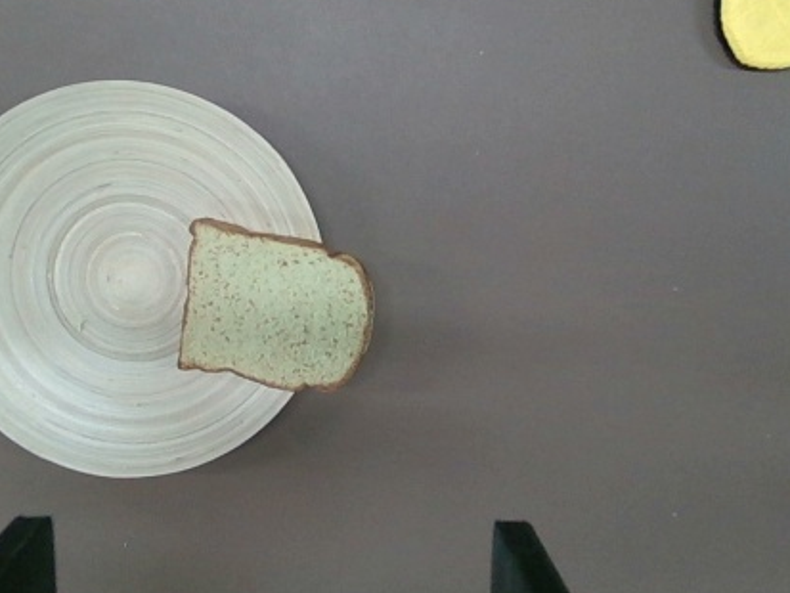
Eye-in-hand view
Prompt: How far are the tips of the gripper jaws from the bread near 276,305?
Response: around 15 inches

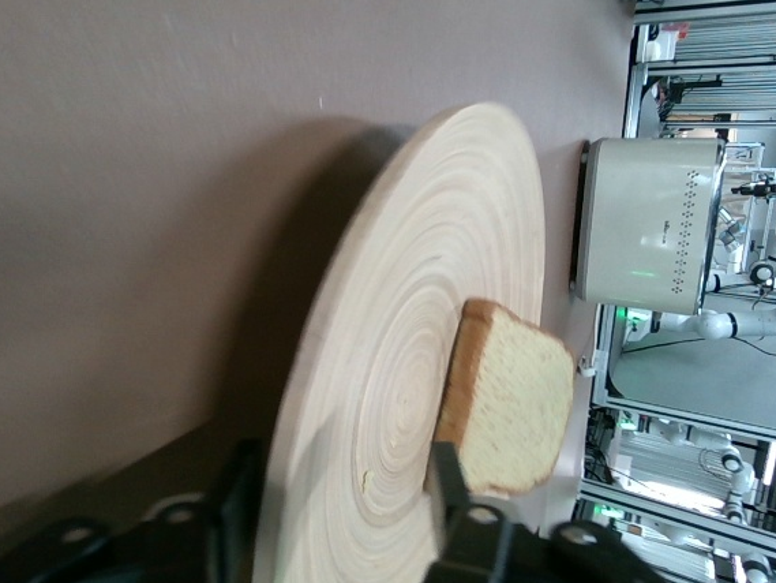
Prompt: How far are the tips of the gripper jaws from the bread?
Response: around 7 inches

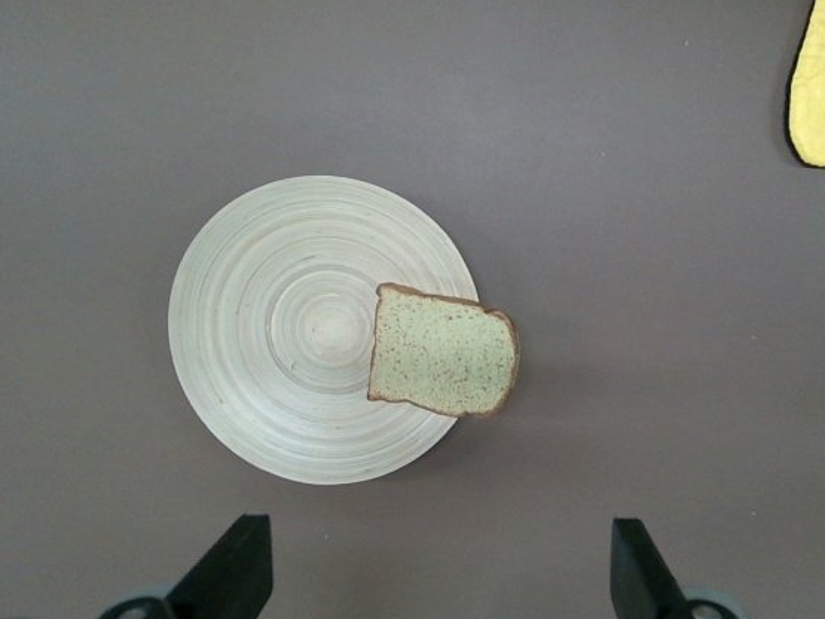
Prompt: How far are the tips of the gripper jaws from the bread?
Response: around 15 inches

